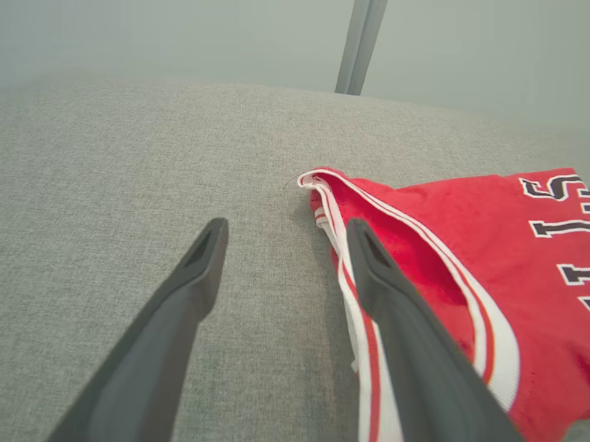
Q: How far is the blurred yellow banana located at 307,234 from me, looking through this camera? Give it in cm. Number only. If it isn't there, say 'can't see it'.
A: can't see it
Q: Do you have the jersey in sight? (Y/N)
A: Y.
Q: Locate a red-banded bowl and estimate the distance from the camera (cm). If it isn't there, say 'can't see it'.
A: can't see it
